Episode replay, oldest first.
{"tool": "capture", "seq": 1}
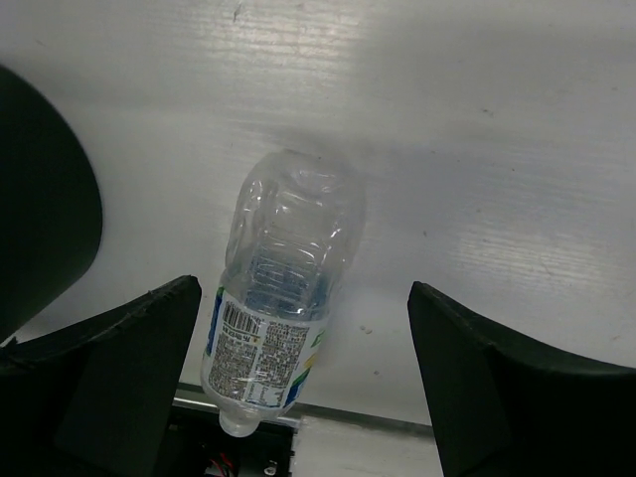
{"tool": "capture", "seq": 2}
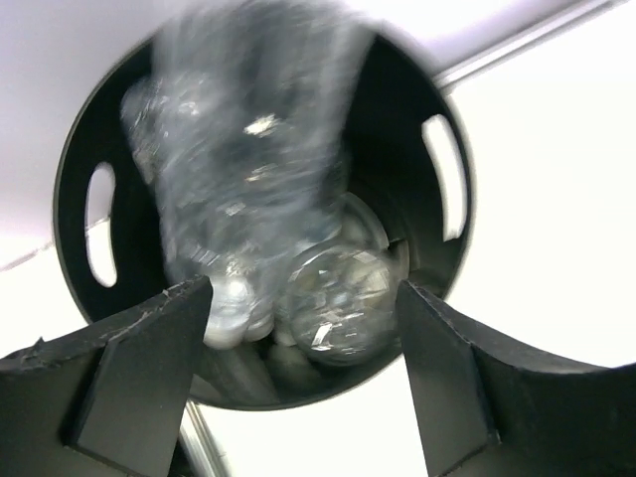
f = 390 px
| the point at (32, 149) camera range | 29.4 cm |
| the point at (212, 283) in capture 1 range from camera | 27.4 cm |
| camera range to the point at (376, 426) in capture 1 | 31.2 cm |
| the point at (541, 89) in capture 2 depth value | 44.3 cm |
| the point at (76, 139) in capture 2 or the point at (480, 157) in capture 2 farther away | The point at (480, 157) in capture 2 |
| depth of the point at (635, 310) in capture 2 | 38.6 cm |
